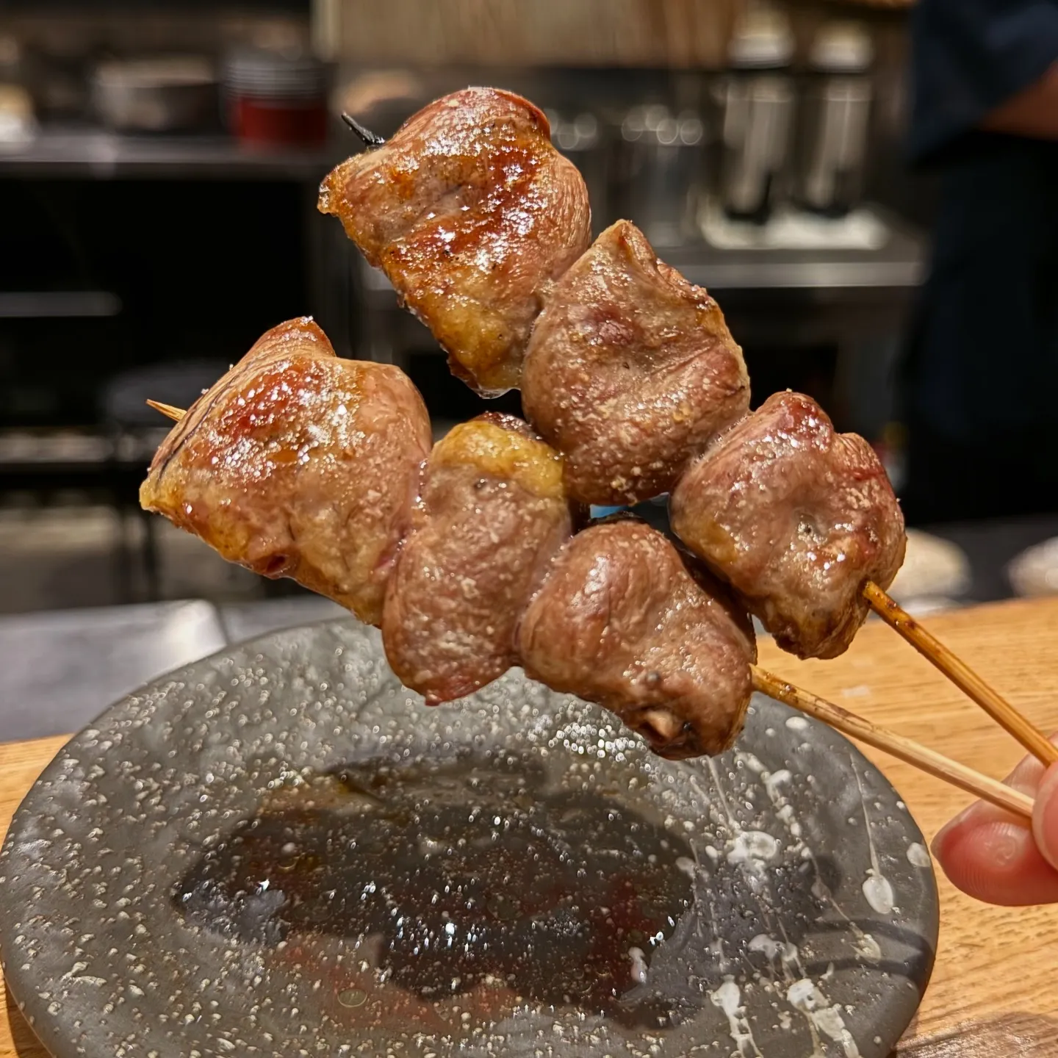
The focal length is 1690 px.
width of the glazed meat piece at (468, 223) ... 3 cm
the grilled meat skewer at (441, 540) depth (from camera) ... 21 cm
the bamboo skewer at (858, 724) range from camera ... 21 cm
the grilled meat skewer at (441, 540) est. width ... 3 cm
distance the grilled meat skewer at (441, 540) to the glazed meat piece at (468, 223) ... 4 cm
